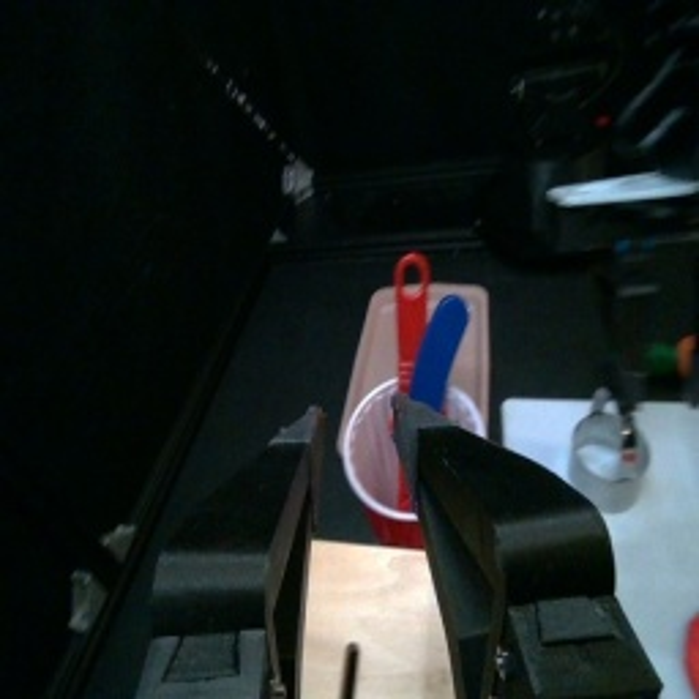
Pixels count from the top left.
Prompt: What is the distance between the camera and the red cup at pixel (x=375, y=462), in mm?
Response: I'd say 338 millimeters.

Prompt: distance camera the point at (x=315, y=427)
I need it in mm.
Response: Approximately 126 millimeters.

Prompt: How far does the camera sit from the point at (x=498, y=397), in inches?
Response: Approximately 17.0 inches.

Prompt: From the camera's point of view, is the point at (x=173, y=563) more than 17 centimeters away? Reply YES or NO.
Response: NO

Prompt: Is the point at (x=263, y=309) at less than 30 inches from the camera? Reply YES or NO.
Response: YES

